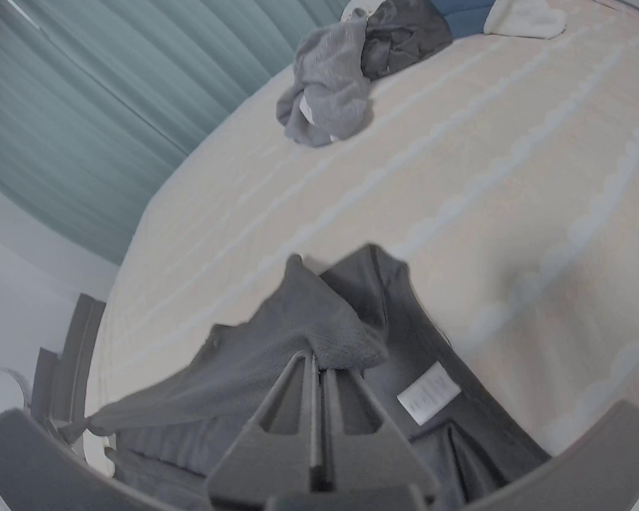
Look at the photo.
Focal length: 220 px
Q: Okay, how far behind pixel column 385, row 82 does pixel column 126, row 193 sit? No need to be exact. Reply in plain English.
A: Around 43 inches deeper.
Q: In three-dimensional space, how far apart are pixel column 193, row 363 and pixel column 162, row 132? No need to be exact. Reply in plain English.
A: Just about 63 inches.
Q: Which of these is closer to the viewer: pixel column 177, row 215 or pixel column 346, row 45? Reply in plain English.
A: The nearer one is pixel column 346, row 45.
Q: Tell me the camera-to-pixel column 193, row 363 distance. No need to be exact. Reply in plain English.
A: Roughly 8 inches from the viewpoint.
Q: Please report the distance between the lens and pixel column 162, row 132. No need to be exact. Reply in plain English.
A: Approximately 44 inches.
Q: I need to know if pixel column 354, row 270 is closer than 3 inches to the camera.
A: Nope.
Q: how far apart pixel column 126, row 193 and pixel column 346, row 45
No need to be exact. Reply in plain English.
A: Close to 79 inches.
